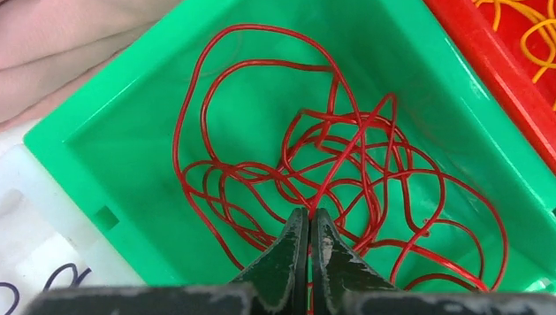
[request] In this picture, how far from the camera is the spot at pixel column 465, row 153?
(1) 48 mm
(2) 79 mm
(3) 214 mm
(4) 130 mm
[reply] 4
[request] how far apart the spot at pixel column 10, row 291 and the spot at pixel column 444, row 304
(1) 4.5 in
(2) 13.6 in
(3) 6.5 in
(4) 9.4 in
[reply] 4
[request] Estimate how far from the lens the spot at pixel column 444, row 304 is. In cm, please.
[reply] 3.1 cm.
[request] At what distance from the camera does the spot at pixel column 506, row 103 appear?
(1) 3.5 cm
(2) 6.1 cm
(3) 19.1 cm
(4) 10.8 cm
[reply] 4
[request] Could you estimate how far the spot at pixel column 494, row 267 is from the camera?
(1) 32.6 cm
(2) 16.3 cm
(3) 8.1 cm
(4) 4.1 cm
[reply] 2
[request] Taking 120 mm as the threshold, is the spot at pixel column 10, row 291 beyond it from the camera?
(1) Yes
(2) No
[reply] 1
